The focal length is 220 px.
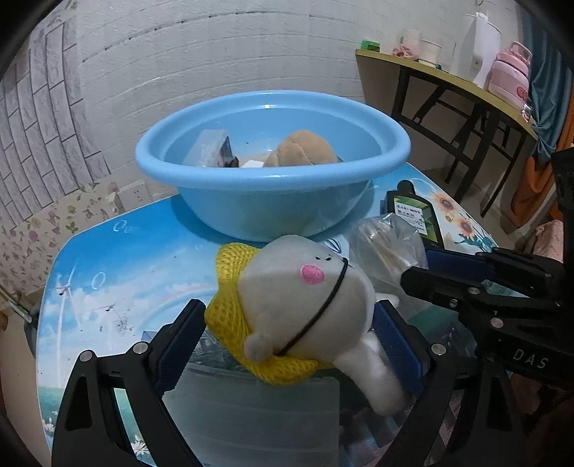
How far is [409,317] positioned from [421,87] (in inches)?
43.31

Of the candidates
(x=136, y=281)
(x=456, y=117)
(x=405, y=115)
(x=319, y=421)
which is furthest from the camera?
(x=456, y=117)

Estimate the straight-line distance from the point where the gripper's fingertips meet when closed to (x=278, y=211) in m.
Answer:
0.055

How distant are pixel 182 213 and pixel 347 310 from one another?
20.4cm

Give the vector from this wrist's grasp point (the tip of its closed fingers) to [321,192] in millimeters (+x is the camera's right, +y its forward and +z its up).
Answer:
(20, 0, 64)

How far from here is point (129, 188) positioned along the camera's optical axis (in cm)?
57.9

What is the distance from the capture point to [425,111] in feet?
1.915

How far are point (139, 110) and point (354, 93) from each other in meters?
0.734

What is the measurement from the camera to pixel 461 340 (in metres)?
0.126

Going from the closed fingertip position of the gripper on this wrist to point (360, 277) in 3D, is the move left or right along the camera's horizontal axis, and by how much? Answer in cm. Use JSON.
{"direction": "right", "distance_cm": 3.5}

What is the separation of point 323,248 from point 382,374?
0.071m

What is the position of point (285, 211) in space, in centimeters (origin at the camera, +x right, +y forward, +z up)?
(-0.2, 14.3, 1.9)

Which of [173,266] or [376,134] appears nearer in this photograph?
[173,266]

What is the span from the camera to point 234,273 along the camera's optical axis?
120 mm

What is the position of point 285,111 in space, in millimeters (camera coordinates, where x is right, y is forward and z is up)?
(-4, 267, 177)

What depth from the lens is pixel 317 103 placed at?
25.4 centimetres

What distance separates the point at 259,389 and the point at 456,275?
145 mm

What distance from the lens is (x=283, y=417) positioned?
0.081 meters

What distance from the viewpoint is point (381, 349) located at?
0.085m

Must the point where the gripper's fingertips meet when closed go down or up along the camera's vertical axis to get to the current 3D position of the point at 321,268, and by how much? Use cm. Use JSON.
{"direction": "up", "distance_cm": 2.2}

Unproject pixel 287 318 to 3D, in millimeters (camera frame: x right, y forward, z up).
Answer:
(-1, 89, -33)

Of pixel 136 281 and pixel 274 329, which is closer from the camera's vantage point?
pixel 274 329

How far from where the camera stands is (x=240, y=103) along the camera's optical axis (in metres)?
0.254

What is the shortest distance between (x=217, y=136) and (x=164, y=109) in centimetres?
51.6

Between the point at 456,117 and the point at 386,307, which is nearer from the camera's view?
the point at 386,307

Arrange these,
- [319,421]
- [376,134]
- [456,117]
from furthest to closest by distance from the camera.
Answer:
[456,117], [376,134], [319,421]

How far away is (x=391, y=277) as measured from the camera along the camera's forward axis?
0.125m
